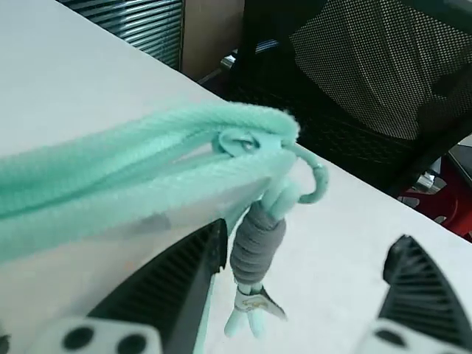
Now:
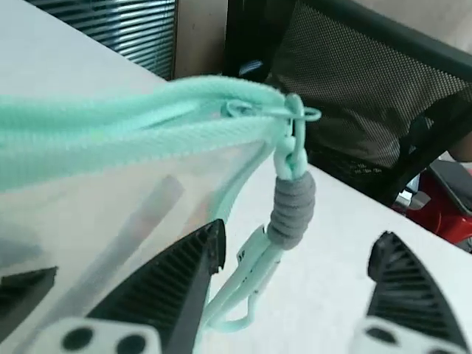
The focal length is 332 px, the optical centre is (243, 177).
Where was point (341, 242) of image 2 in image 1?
[354, 243]
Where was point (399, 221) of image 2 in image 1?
[416, 220]
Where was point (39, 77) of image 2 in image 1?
[36, 62]
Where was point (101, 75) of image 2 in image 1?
[102, 58]
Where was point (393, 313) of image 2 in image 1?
on the gripper
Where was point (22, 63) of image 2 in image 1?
[19, 46]
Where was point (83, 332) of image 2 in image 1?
on the gripper
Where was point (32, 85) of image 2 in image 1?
[28, 71]
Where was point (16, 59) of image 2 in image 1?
[13, 41]
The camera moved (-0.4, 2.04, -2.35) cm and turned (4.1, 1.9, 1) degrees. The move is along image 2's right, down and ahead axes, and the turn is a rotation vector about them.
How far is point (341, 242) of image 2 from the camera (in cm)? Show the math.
Same point in image 1: (354, 243)
Lens distortion: small
With the camera's turn undone = (354, 243) rotated by (-4.1, -1.9, -1) degrees = (345, 265)
Shift in y = 265 - 242 = 23 px
Pixels from centre = 265 - 177 = 88 px
Depth = (focal length × move down - pixels from centre × move ahead) / shift = (332 × 2.04 - 88 × (-2.35)) / 23 = (677.28 - (-206.8)) / 23 = 884.08 / 23 = 38.4 cm
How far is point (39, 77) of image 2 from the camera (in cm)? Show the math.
Same point in image 1: (36, 62)
Lens distortion: small
With the camera's turn undone = (36, 62) rotated by (-4.1, -1.9, -1) degrees = (23, 90)
Shift in x = 23 - 39 = -16 px
Pixels from centre = 23 - 243 = -220 px
Depth = (focal length × move right - pixels from centre × move ahead) / shift = (332 × (-0.4) - (-220) × (-2.35)) / (-16) = (-132.8 - 517) / (-16) = -649.8 / (-16) = 40.6 cm
